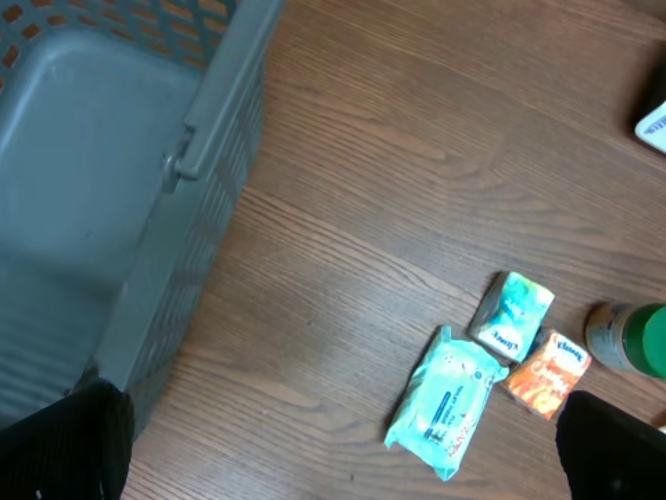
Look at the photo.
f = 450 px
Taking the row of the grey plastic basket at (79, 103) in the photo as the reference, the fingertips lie below it.
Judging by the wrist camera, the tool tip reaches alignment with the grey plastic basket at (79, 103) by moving up.
